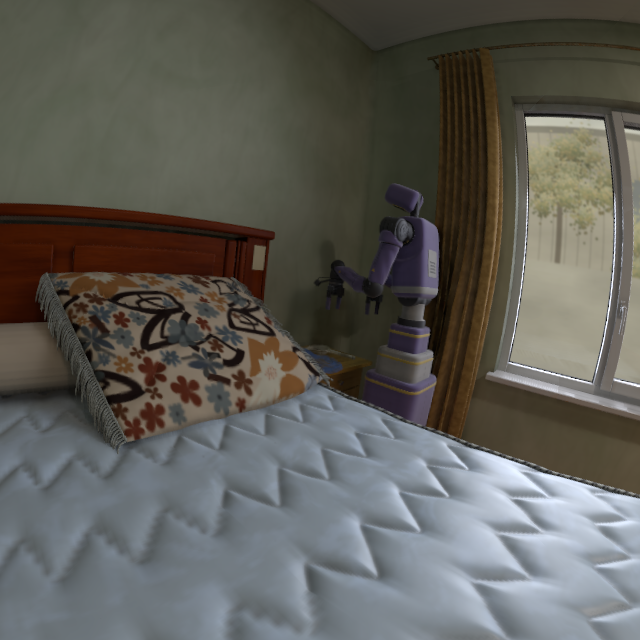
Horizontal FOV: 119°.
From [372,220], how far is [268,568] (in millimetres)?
1850

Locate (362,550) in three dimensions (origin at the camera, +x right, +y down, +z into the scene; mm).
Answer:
(63, 339, 362)

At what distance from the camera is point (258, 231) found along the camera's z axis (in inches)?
47.14

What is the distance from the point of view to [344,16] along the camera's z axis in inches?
52.45

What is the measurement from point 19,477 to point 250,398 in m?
0.595

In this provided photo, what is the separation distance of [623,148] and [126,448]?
2233 millimetres

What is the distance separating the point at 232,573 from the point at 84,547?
21.7 centimetres

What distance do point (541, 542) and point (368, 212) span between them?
6.128 feet

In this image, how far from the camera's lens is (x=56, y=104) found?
0.606 m

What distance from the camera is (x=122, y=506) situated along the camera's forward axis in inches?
13.89

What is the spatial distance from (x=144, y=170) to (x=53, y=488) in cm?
107.7

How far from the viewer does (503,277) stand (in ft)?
4.342

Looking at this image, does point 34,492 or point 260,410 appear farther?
point 260,410

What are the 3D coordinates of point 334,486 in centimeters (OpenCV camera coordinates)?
(2.7, 31.0, 51.7)

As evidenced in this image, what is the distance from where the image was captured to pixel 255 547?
345 mm

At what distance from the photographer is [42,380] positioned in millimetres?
560

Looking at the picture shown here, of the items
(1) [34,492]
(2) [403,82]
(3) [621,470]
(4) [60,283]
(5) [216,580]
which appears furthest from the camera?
(2) [403,82]

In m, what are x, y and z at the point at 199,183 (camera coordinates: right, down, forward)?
(-0.500, -0.566, 1.125)

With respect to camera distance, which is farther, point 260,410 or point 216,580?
point 260,410

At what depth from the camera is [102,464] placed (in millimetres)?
436

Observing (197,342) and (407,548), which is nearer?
(407,548)

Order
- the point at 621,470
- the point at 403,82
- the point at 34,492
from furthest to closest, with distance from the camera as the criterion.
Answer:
the point at 403,82 > the point at 621,470 > the point at 34,492

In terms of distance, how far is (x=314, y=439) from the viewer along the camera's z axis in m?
0.682
